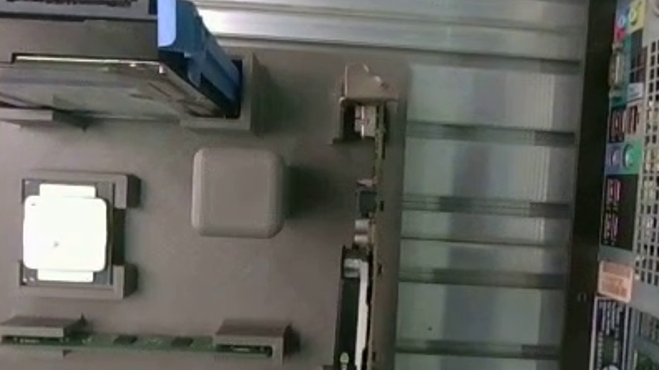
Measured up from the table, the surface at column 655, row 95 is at 62 millimetres.
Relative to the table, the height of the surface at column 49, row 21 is 155 millimetres.
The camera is 356 millimetres above the table.
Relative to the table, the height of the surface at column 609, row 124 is 17 millimetres.
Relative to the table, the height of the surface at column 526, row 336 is 0 millimetres.
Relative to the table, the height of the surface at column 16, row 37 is 155 millimetres.
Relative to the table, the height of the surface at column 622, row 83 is 28 millimetres.
